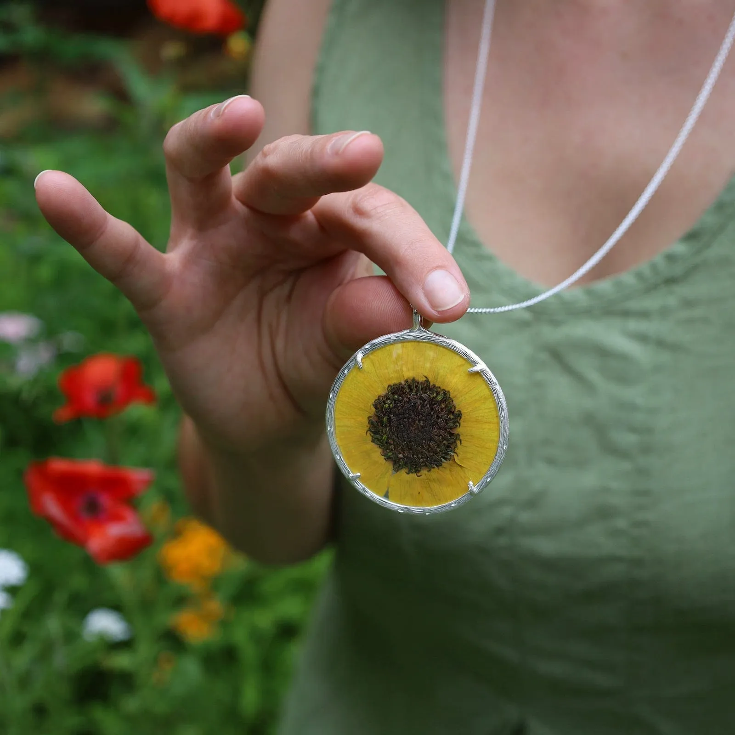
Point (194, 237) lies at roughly 26.1 centimetres from the camera.
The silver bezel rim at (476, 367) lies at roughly 25.0 centimetres from the camera.
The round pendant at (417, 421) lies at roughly 25.4 centimetres from the camera.
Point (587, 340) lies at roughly 27.9 centimetres from the camera.
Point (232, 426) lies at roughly 27.5 centimetres from the camera.
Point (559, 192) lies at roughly 29.2 centimetres from the camera.
